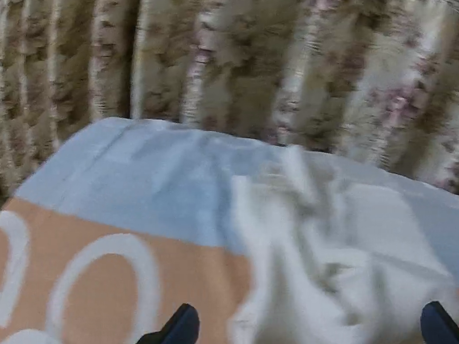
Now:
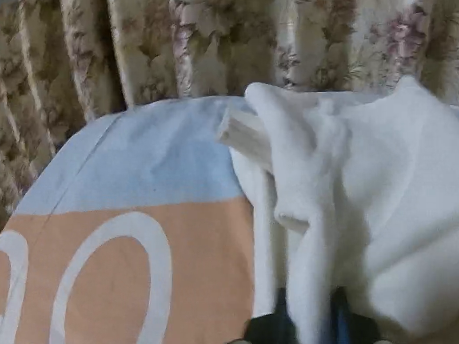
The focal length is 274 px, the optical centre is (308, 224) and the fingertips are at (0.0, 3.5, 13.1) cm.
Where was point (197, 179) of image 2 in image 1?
[188, 219]
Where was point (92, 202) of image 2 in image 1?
[94, 212]
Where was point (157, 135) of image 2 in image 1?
[158, 160]
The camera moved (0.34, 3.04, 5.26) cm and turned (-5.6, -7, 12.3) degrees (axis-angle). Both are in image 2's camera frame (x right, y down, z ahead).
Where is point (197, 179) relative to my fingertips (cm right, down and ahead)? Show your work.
Match in image 1: (188, 219)
Lens distortion: too large to triangulate
Depth ≈ 22.0 cm
Right of the camera ≈ -9.5 cm
Down from the camera ≈ -3.9 cm
From the fingertips = (right, down, depth) - fingertips = (-9.5, -3.9, 22.0) - (0.0, 3.5, 13.1) = (-9.5, -7.4, 8.9) cm
Would the fingertips close on that exact spot? no
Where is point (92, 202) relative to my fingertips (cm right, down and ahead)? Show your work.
Match in image 1: (94, 212)
Lens distortion: large, but it mostly cancels out here
Without the rotation = (94, 212) rotated by (5.6, 7, -12.3) degrees = (142, 226)
Parallax in x = 142 - 92 = 50 px
Pixels from centre = 142 - 308 = -166 px
Depth = (focal length × move right - pixels from centre × move ahead) / parallax = (274 × 0.34 - (-166) × 5.26) / 50 = (93.16 - (-873.16)) / 50 = 966.32 / 50 = 19.3 cm
Right of the camera ≈ -19.8 cm
Down from the camera ≈ -2.0 cm
From the fingertips = (right, down, depth) - fingertips = (-19.8, -2.0, 19.3) - (0.0, 3.5, 13.1) = (-19.8, -5.5, 6.2) cm
Would the fingertips close on that exact spot? no
